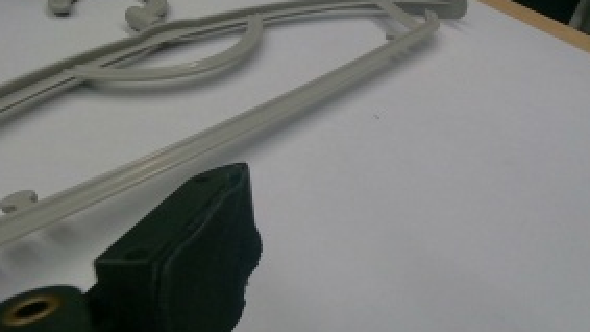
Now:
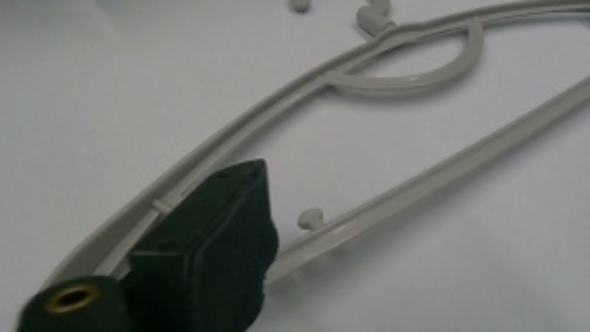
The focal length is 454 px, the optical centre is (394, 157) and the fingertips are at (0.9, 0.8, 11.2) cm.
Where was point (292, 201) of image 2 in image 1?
[1, 188]
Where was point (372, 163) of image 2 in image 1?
[121, 149]
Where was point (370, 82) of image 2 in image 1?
[128, 72]
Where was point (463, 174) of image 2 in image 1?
[225, 149]
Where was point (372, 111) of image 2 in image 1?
[130, 101]
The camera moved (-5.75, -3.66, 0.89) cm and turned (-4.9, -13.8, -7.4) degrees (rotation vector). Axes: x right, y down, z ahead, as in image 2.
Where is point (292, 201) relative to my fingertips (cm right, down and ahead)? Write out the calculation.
In image 1: (1, 188)
Lens distortion: small
Without the rotation = (1, 188) rotated by (4.9, 13.8, 7.4) degrees = (163, 110)
Shift in x = 163 - 292 = -129 px
Pixels from centre = 163 - 394 = -231 px
Depth = (focal length * move right - pixels from centre * move ahead) / shift = (454 * (-5.75) - (-231) * 0.89) / (-129) = (-2610.5 - (-205.59)) / (-129) = -2404.91 / (-129) = 18.6 cm
Right of the camera = (x - centre x) * depth / focal length = (292 - 394) * 18.6 / 454 = -4.2 cm
Down from the camera = (y - centre y) * depth / focal length = (201 - 157) * 18.6 / 454 = 1.8 cm
From the fingertips = (right, down, depth) - fingertips = (-4.2, 1.8, 18.6) - (0.9, 0.8, 11.2) = (-5.1, 1.0, 7.4) cm
Would closing now pinch that exact spot? no
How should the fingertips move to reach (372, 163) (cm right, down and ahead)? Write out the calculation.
In image 1: (121, 149)
Lens distortion: small
Without the rotation = (121, 149) rotated by (4.9, 13.8, 7.4) degrees = (257, 88)
Shift in x = 257 - 372 = -115 px
Pixels from centre = 257 - 394 = -137 px
Depth = (focal length * move right - pixels from centre * move ahead) / shift = (454 * (-5.75) - (-137) * 0.89) / (-115) = (-2610.5 - (-121.93)) / (-115) = -2488.57 / (-115) = 21.6 cm
Right of the camera = (x - centre x) * depth / focal length = (372 - 394) * 21.6 / 454 = -1.0 cm
Down from the camera = (y - centre y) * depth / focal length = (163 - 157) * 21.6 / 454 = 0.3 cm
From the fingertips = (right, down, depth) - fingertips = (-1.0, 0.3, 21.6) - (0.9, 0.8, 11.2) = (-1.9, -0.5, 10.4) cm
Would closing now pinch that exact spot? no
